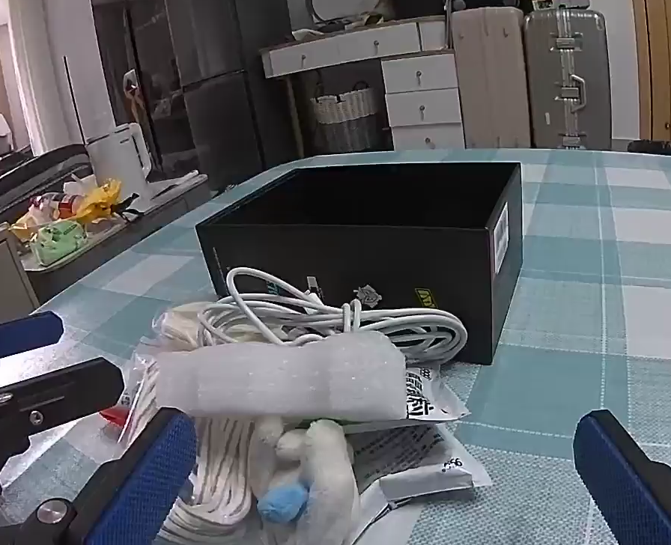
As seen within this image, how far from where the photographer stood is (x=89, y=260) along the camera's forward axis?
925 mm

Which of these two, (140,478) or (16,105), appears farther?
(16,105)

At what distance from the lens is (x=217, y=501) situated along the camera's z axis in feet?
0.48

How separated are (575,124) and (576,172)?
142.4cm

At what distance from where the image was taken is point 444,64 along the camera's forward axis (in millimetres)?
1799

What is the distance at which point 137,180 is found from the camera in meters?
1.21

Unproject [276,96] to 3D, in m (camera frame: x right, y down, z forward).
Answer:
(-0.333, -0.951, 2.356)

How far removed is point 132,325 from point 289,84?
2.23 metres

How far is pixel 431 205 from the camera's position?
1.034 feet

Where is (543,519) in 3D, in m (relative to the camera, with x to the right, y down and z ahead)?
(0.073, 0.089, 0.136)

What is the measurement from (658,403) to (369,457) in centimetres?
13.4

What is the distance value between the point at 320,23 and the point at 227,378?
2.59 meters

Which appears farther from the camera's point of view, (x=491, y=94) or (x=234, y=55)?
(x=234, y=55)

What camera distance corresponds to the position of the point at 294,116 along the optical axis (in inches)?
94.67

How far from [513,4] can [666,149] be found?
3.127ft

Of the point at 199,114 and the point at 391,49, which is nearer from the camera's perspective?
the point at 391,49

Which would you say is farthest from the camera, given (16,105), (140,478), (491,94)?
(16,105)

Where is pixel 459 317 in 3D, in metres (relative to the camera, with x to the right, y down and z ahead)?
(0.059, 0.022, 0.215)

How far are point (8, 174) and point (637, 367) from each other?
2.15 metres

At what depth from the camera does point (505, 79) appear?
5.582ft

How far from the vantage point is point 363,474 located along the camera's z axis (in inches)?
6.08

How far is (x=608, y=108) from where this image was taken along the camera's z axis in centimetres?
153.2

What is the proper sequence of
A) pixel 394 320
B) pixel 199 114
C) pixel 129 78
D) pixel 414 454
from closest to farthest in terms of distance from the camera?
pixel 414 454 → pixel 394 320 → pixel 199 114 → pixel 129 78
